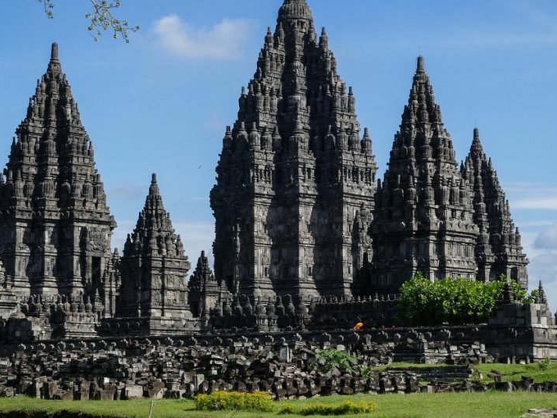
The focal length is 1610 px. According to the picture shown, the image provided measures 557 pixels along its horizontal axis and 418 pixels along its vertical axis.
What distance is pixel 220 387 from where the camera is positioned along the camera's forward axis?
189 feet

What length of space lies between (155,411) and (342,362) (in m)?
14.5

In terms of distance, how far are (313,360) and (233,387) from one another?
8908 millimetres

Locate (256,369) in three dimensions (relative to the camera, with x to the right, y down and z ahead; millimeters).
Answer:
(-833, 6135, 61349)

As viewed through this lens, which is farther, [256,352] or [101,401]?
[256,352]

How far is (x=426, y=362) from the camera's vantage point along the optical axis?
7386 centimetres

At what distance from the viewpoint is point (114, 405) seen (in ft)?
182

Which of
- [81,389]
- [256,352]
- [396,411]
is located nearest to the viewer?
[396,411]

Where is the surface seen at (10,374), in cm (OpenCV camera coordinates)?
(-1138, 703, 6860)

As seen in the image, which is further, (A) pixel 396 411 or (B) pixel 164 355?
(B) pixel 164 355

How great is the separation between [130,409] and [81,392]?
595 cm

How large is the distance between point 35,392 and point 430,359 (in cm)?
2109

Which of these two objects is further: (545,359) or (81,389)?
(545,359)

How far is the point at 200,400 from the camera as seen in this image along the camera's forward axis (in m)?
53.4

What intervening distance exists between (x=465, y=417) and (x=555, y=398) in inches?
225

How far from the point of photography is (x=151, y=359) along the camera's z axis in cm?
7203

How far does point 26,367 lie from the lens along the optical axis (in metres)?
72.2

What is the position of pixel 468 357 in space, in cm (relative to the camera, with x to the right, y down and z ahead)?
(862, 674, 7288)

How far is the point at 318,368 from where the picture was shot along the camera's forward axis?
210ft

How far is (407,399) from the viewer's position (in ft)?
175

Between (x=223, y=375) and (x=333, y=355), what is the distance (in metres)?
5.89

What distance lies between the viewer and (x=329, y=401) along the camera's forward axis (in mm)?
54443

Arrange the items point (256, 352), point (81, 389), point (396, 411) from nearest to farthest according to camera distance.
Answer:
point (396, 411) < point (81, 389) < point (256, 352)
